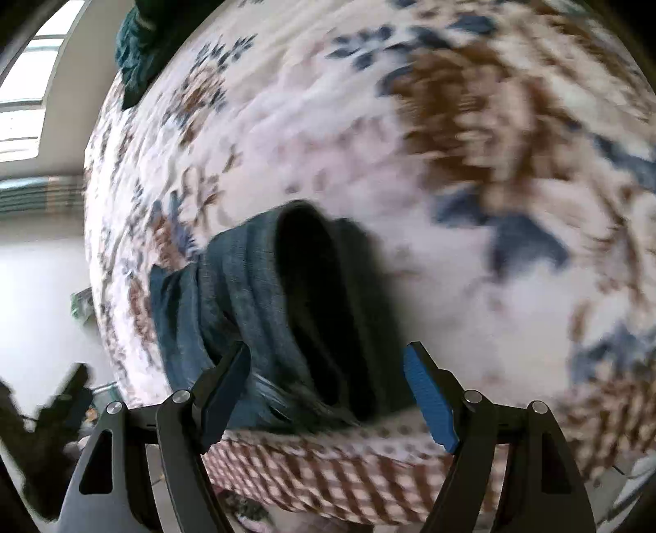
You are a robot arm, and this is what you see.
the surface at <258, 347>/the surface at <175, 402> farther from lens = surface at <258, 347>
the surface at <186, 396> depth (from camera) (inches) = 2.6
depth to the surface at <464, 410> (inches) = 2.4
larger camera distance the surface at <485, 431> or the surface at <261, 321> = surface at <261, 321>
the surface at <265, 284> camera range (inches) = 4.7
